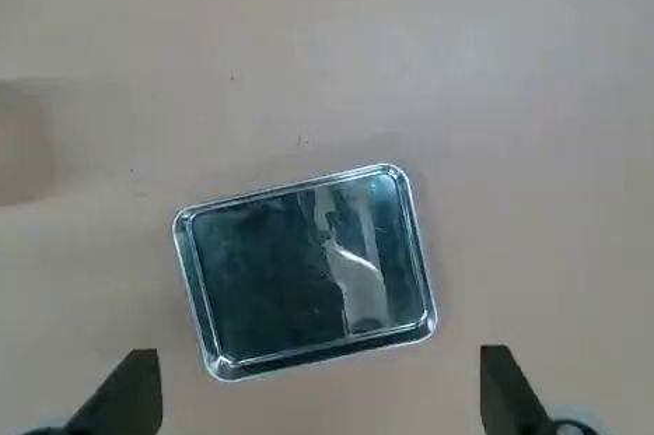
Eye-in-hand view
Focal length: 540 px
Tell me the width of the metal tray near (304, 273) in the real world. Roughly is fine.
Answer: 11 inches.
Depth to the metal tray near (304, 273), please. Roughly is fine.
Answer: 24 inches.
